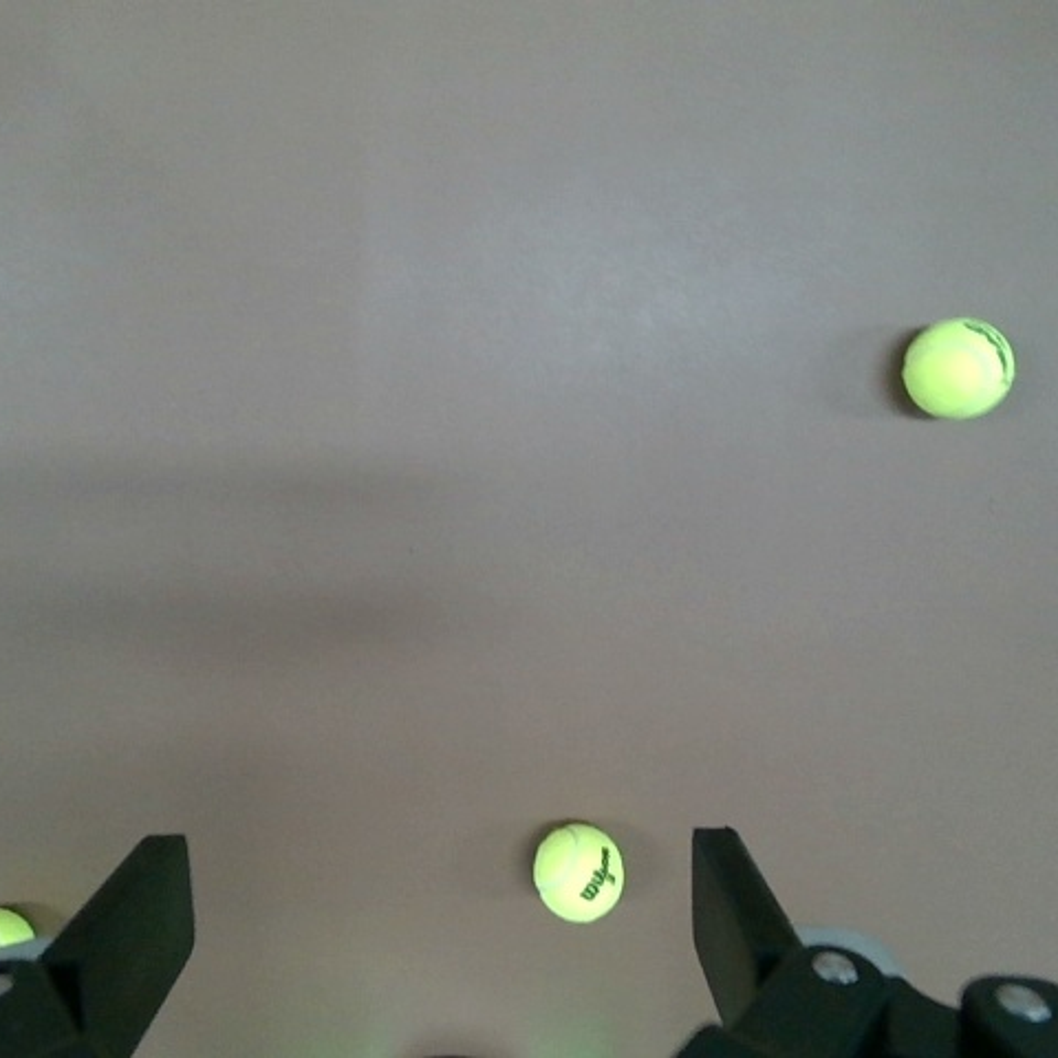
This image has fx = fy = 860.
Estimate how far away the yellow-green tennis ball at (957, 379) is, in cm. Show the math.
True span ≈ 6.5 cm
Edges: (957, 320), (957, 417)
Span in the image = 417 - 320 = 97 px
Distance = focal length * true span / span in the image = 860 * 6.5 / 97 = 57.6 cm
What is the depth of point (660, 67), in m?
0.570
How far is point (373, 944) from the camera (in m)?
0.700
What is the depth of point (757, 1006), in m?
0.102
